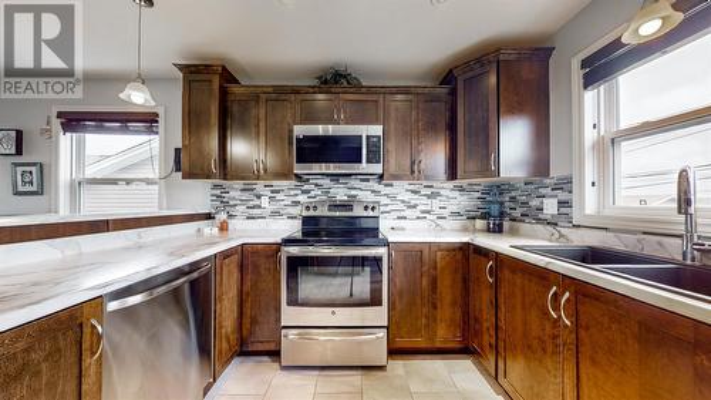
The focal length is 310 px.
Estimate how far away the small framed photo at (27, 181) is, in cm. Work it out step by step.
Edge pixels: (27, 161), (27, 195)
Real size ≈ 30.5 cm
Size in pixels = 195 - 161 = 34 px
Distance from the camera = focal length × real size / size in pixels = 310 × 30.5 / 34 = 278.1 cm
